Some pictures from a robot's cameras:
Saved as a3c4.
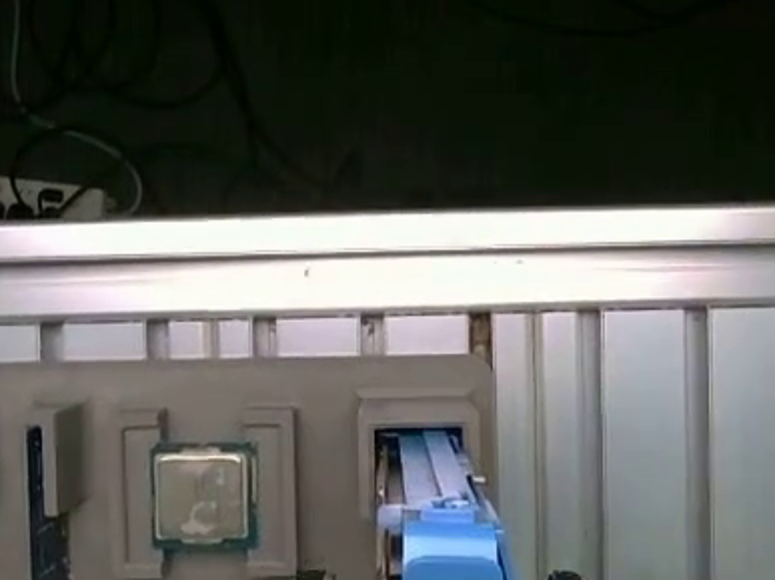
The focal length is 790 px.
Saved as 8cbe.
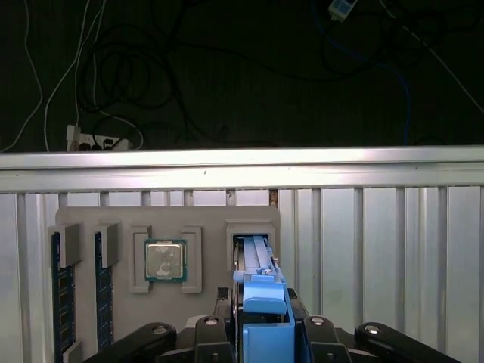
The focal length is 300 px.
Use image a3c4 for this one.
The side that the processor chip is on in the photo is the left.
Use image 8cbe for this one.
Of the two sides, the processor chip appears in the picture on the left.
